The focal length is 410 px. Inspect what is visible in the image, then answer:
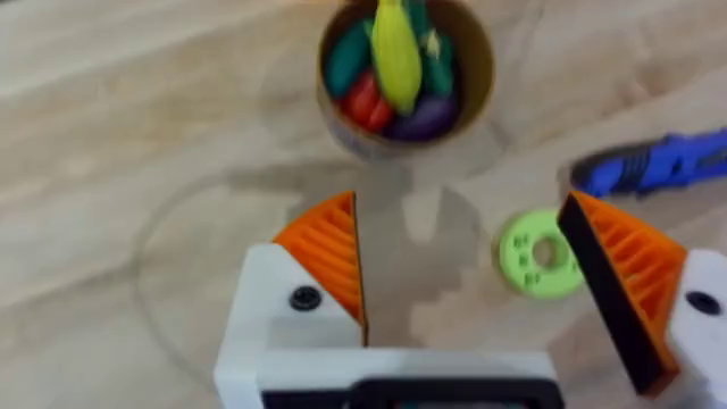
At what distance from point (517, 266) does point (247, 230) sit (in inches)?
10.36

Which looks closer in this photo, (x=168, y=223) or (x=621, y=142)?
(x=168, y=223)

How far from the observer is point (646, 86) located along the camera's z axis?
46.6 cm

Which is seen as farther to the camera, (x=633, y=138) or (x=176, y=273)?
(x=633, y=138)

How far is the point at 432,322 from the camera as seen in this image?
403 millimetres

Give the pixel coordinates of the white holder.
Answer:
(267,331)

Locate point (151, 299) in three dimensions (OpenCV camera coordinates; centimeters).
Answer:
(-19.2, 8.3, 38.1)

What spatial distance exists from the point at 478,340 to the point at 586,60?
0.331 m

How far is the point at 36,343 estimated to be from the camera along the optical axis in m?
0.367

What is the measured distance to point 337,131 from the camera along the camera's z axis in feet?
1.238

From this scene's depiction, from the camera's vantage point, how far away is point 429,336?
1.316 feet

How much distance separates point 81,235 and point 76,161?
7.1cm

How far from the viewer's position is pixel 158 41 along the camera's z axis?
41.9 centimetres

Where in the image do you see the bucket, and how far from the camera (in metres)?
[483,84], 0.350 metres

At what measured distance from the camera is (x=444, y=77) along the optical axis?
0.353 meters

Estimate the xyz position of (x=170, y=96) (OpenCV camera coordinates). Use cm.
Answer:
(-18.8, -11.2, 41.1)

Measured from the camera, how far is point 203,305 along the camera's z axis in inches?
15.14

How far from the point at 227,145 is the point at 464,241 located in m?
0.254

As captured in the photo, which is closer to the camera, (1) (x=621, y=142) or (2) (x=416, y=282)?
(2) (x=416, y=282)
